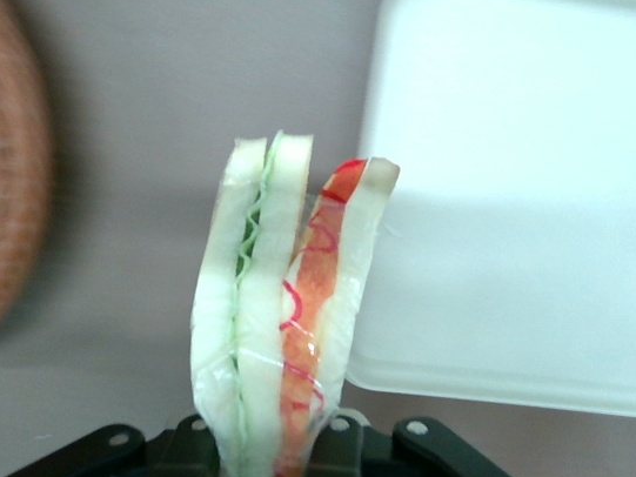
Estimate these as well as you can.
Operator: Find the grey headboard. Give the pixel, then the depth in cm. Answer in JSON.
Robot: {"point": null, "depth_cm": null}
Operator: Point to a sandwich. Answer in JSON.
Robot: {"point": [282, 308]}
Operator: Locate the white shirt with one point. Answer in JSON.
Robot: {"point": null}
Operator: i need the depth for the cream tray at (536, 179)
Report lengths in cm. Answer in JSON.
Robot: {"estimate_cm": 29.0}
